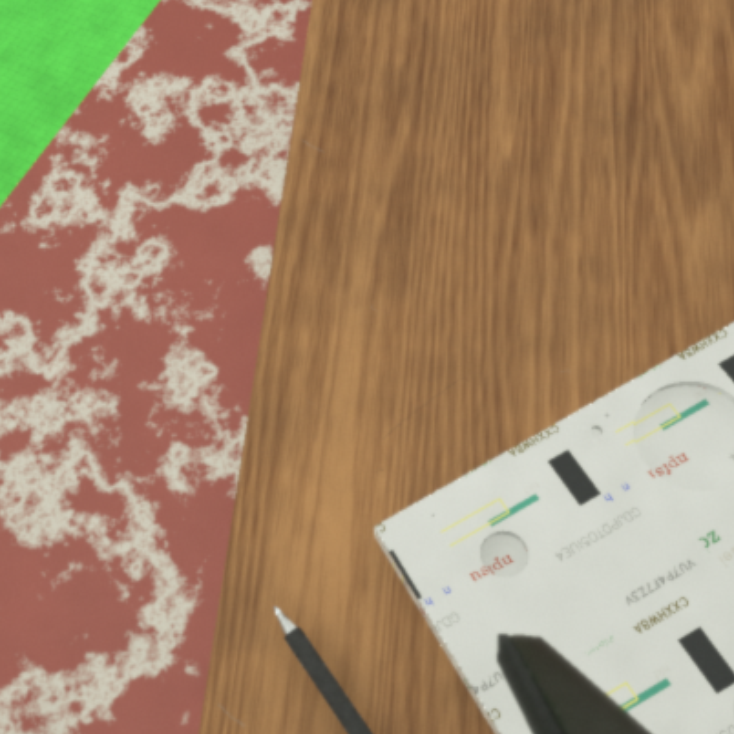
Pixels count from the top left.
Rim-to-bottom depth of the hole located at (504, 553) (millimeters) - 5 millimeters
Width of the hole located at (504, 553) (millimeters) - 20 millimeters
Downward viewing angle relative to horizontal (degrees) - 64 degrees
